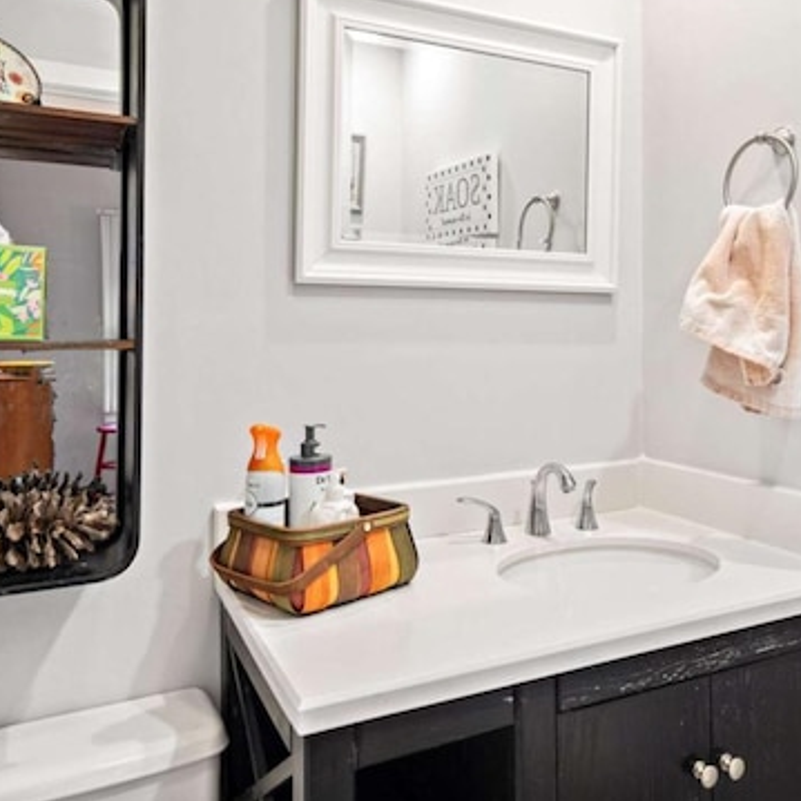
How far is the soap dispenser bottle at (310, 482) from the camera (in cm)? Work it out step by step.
Edges: (309, 424), (309, 525)
Physical size ≈ 15.8 cm
Size in pixels = 525 - 424 = 101 px
Focal length ≈ 780 px
Distance = focal length × physical size / size in pixels = 780 × 15.8 / 101 = 122.0 cm
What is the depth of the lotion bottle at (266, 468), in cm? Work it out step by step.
Edges: (270, 425), (265, 523)
Physical size ≈ 15.4 cm
Size in pixels = √((270 - 265)² + (523 - 425)²) = 98 px
Distance = focal length × physical size / size in pixels = 780 × 15.4 / 98 = 122.6 cm
